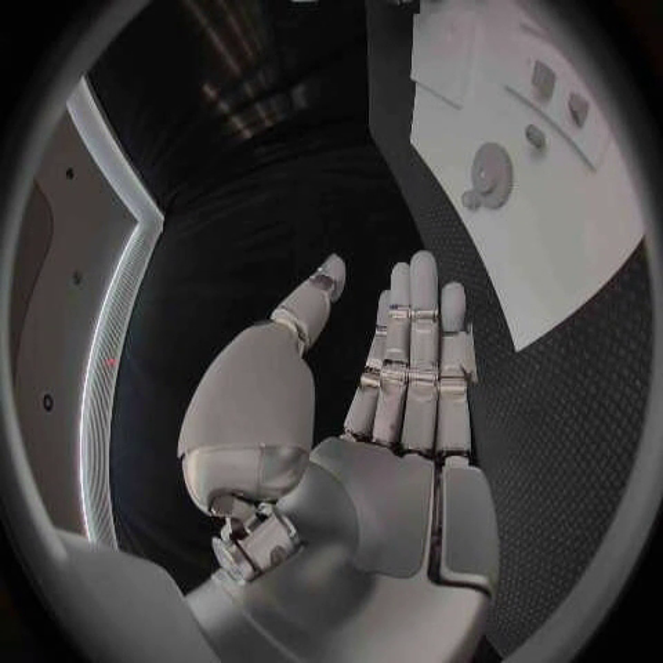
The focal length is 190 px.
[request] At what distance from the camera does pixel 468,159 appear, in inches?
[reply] 6.5 in
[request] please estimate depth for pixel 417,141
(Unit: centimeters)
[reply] 27.2 cm
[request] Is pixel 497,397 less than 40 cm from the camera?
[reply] Yes
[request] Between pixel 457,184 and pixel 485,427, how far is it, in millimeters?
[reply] 296 mm
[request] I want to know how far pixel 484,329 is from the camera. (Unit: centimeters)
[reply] 21.6 cm
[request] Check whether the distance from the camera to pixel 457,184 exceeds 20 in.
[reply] No
